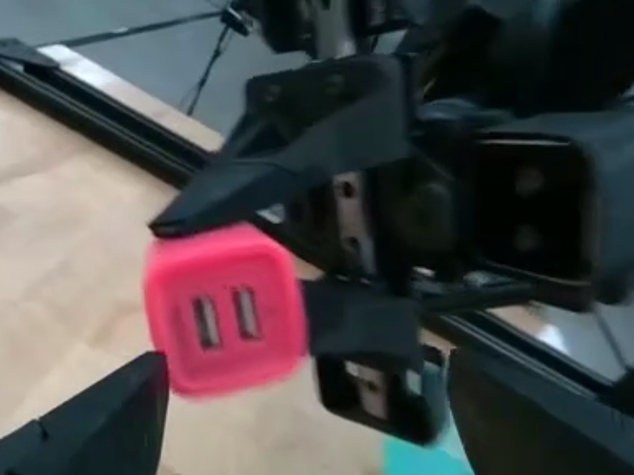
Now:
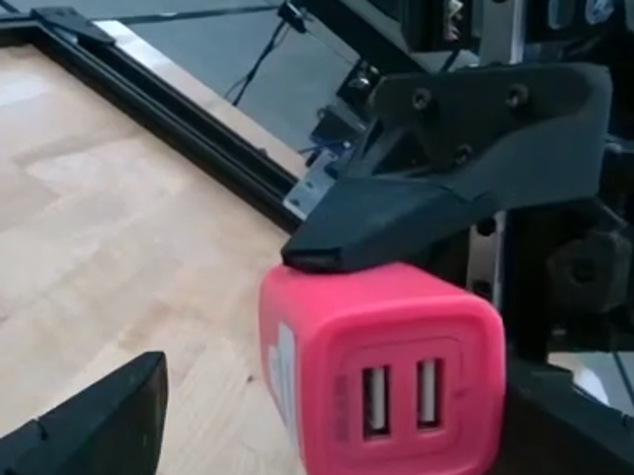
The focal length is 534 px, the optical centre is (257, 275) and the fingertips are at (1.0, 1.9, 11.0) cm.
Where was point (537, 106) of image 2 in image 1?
[353, 90]
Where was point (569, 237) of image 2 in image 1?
[408, 192]
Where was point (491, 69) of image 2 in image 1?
[319, 65]
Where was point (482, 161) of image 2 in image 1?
[303, 140]
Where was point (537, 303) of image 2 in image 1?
[397, 249]
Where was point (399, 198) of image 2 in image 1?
[240, 176]
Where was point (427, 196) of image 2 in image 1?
[262, 172]
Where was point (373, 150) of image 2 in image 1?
[239, 139]
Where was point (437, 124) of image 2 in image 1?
[291, 112]
